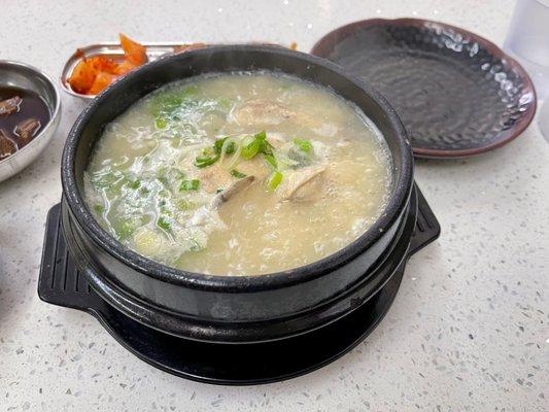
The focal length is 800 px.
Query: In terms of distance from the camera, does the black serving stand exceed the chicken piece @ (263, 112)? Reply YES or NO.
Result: NO.
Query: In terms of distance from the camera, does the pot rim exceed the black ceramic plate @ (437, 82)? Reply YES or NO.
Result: NO.
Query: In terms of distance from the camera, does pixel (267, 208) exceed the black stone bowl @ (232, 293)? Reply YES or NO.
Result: YES.
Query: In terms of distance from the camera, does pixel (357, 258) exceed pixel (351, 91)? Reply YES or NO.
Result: NO.
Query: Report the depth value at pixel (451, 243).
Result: 0.481 metres.
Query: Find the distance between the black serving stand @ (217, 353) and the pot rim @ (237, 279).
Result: 0.064 metres.
